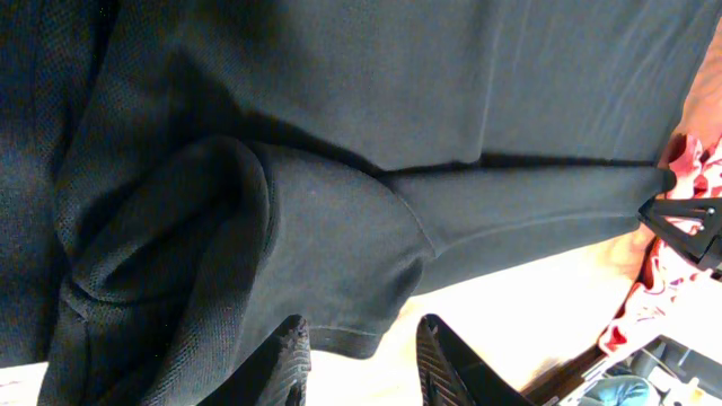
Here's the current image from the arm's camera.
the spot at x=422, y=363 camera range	9.3cm
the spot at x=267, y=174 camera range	12.5cm
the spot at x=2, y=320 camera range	11.5cm
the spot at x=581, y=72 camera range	27.7cm
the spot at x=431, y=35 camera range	18.1cm
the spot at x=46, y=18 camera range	10.0cm
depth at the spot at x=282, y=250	14.4cm
